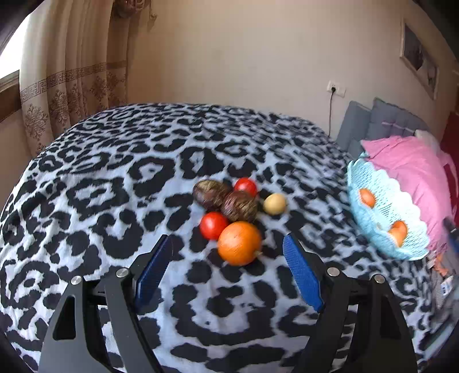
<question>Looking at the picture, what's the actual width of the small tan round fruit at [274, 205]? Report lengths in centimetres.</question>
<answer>roughly 2.8 centimetres</answer>
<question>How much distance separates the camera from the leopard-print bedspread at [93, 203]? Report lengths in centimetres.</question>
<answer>roughly 17.0 centimetres</answer>
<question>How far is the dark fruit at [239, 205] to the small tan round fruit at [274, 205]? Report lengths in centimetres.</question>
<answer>roughly 4.7 centimetres</answer>
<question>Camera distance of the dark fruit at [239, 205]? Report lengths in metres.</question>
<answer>roughly 0.182 metres</answer>
